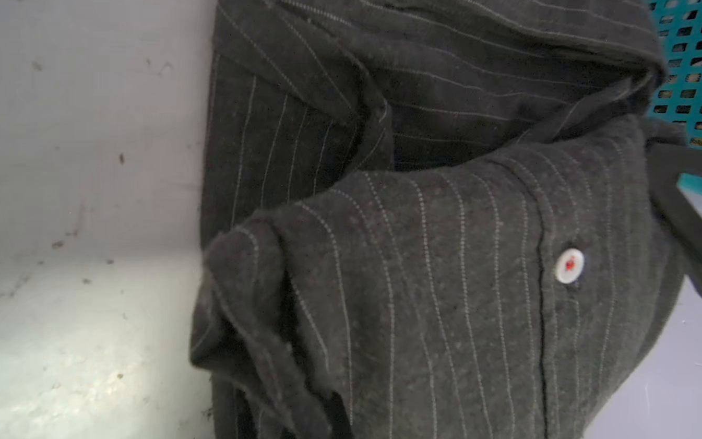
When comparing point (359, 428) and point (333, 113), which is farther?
point (333, 113)

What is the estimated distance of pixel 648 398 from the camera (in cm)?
57.8

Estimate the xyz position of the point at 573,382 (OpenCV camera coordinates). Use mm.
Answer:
(83, 57, 141)

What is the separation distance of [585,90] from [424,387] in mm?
160

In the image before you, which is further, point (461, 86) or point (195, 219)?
point (461, 86)

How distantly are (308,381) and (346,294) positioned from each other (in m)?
0.021

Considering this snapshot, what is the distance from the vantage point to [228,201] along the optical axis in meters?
0.112

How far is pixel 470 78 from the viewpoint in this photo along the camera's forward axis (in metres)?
0.157

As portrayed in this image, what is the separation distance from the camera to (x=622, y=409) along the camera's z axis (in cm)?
60.1

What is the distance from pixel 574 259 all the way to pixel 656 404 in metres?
0.628

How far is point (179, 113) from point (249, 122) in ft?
0.069

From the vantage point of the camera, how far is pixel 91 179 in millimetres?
88

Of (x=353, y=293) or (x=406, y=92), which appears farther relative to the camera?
(x=406, y=92)

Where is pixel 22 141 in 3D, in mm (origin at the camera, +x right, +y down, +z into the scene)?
(-78, -17, 76)

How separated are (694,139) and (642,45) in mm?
168

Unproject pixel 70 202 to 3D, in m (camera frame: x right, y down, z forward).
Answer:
(-0.074, -0.004, 0.086)

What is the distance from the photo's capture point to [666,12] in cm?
29.6

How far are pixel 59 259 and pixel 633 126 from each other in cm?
22.0

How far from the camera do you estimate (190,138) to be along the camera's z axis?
103 millimetres

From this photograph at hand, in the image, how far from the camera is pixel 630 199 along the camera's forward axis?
0.152 m

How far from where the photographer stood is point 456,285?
108mm
